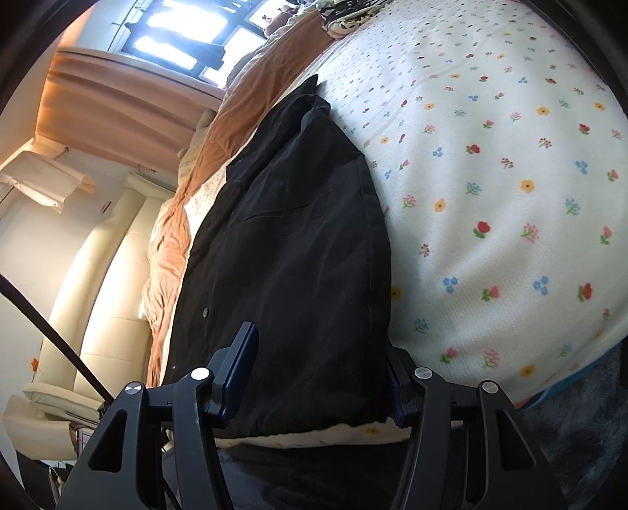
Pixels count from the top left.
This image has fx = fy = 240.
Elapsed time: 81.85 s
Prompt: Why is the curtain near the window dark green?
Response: It isn't green; it's peach-orange.

Prompt: Of the surface at (426,390) and the cream padded headboard at (110,275), which one is farther from the camera?
Response: The cream padded headboard at (110,275)

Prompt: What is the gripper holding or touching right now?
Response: Its open jaws are at the near edge of a black piece of cloth, but it doesn't clearly have a grip on it.

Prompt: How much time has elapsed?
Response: 81.85 s

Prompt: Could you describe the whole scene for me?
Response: This looks like a bedroom seen at a tilt, with a black cloth item lying on a bed covered in white fabric with small colourful flowers. Rumpled orange-brown fabric lies along the far side, and a cream padded piece of furniture stands to the left. A bright window and a peach-coloured curtain are at the top, and the black gripper's jaws reach in from the bottom.

